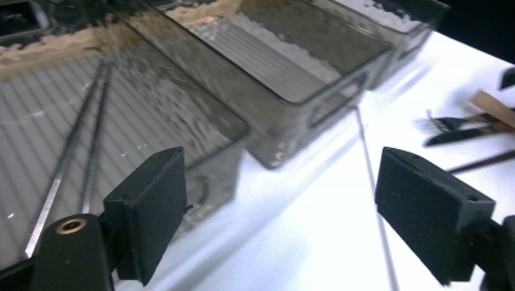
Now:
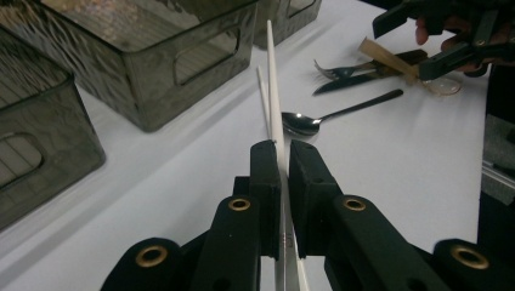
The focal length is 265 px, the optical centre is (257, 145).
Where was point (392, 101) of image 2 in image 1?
[509, 163]
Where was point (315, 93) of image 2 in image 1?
[426, 145]
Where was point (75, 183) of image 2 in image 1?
[210, 215]
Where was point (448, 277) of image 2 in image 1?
on the gripper
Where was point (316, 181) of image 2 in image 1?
on the gripper
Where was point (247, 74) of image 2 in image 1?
[355, 115]
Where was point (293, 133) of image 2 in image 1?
hidden
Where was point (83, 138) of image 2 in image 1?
[232, 178]
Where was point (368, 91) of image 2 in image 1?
[480, 148]
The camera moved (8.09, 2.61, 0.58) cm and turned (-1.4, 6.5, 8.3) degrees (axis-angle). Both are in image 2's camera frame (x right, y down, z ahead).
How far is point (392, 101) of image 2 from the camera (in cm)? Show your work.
Match in image 1: (509, 163)
Lens distortion: small
Without the rotation = (509, 163) rotated by (1.4, -6.5, -8.3) degrees = (457, 124)
Parallax in x = 457 - 392 = 65 px
Pixels from centre = 457 - 257 = 200 px
Depth = (focal length * move right - pixels from centre * move ahead) / parallax = (265 * 8.09 - 200 * 0.58) / 65 = (2143.85 - 116) / 65 = 2027.85 / 65 = 31.2 cm
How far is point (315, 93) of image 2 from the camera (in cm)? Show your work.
Match in image 1: (426, 145)
Lens distortion: small
Without the rotation = (426, 145) rotated by (1.4, -6.5, -8.3) degrees = (385, 118)
Parallax in x = 385 - 315 = 70 px
Pixels from centre = 385 - 257 = 128 px
Depth = (focal length * move right - pixels from centre * move ahead) / parallax = (265 * 8.09 - 128 * 0.58) / 70 = (2143.85 - 74.24) / 70 = 2069.61 / 70 = 29.6 cm
